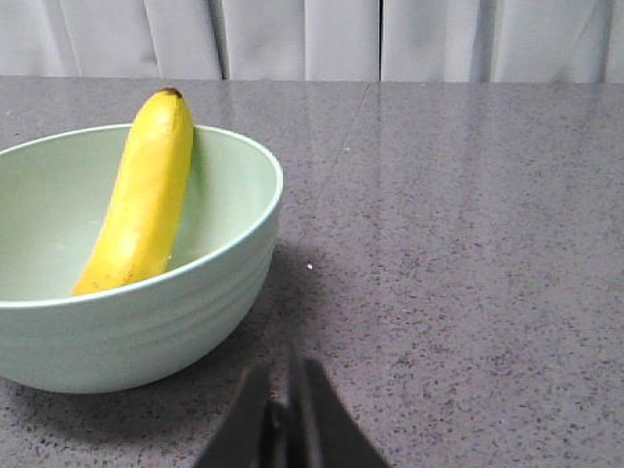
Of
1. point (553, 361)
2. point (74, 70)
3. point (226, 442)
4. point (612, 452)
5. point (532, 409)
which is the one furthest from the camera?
point (74, 70)

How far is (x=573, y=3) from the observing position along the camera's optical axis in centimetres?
69.5

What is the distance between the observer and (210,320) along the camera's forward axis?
303mm

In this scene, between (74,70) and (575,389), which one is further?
(74,70)

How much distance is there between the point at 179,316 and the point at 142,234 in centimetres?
10.1

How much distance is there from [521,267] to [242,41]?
48.7cm

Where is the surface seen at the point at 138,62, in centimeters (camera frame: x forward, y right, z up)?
(82.8, -22.3, 22.0)

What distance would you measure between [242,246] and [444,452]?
133mm

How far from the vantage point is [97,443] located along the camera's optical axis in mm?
316

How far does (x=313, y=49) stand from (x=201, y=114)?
0.527 feet

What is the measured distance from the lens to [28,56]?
85.9 centimetres

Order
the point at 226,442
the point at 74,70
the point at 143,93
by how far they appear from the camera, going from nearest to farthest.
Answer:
the point at 226,442 < the point at 143,93 < the point at 74,70

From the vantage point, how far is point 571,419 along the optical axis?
0.32 meters

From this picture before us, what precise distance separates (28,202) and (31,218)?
1.0cm

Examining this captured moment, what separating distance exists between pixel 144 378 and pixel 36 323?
0.07 meters

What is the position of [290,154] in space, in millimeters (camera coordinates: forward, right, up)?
(614, -21, 76)

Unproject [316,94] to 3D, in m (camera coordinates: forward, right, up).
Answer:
(0.756, 0.005, 0.161)

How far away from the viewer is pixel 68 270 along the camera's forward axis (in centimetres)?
40.8

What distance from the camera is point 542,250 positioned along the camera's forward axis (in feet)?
1.48

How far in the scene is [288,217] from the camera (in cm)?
50.8

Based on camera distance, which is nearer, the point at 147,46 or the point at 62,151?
the point at 62,151

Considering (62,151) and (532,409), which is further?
(62,151)

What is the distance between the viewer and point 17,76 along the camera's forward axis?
0.88m
